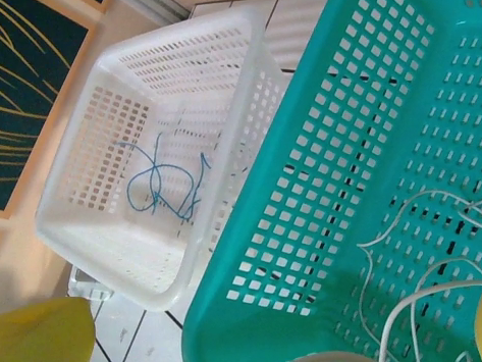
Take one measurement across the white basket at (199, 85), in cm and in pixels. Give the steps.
Real size ≈ 26.9 cm
Edge pixels: (98, 279), (219, 13)
Apparent size = √((219 − 98)² + (279 − 13)²) = 292 px
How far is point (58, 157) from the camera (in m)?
0.54
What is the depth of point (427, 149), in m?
0.31
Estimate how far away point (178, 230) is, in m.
0.48
